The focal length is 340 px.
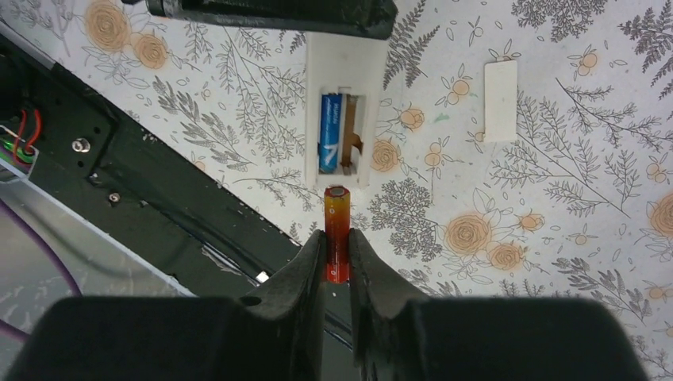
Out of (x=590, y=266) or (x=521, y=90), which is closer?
(x=521, y=90)

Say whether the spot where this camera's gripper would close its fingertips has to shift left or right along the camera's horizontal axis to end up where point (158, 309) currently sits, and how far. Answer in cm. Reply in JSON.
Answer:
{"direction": "left", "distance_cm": 1.7}

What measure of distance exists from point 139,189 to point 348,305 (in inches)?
9.22

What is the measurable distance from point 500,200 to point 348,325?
7.55 inches

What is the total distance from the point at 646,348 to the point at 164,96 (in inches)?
19.96

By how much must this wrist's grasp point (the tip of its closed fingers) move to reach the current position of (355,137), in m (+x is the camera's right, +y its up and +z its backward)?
(0.009, 0.047, -0.026)

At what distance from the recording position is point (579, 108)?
0.267 meters

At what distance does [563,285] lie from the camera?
316mm

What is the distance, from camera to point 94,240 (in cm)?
35.2

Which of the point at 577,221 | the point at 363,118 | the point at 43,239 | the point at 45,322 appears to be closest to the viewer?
the point at 45,322

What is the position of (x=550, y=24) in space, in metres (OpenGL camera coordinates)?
(0.156, 0.126, -0.251)

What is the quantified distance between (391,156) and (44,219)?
0.359 metres

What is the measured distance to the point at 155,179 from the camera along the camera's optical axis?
1.062ft

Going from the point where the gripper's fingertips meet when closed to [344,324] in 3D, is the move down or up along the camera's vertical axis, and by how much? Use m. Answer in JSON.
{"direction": "down", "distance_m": 0.116}

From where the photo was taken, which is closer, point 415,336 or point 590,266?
point 415,336

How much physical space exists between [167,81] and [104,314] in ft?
1.016

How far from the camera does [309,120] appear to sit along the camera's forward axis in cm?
16.5

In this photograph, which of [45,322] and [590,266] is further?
[590,266]

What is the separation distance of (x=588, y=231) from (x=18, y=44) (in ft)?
1.721

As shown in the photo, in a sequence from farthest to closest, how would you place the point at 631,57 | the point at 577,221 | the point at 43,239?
1. the point at 43,239
2. the point at 577,221
3. the point at 631,57

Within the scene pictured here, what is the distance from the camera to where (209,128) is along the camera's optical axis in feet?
0.996

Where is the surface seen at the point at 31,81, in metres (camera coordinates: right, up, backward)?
(-0.269, 0.099, -0.297)

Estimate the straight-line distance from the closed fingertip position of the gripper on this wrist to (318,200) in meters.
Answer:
0.166

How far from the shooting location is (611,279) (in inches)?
12.15

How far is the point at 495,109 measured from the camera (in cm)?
27.1

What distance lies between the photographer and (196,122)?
30.3cm

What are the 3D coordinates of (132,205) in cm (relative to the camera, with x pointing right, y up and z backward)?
(-20.2, -1.1, -33.2)
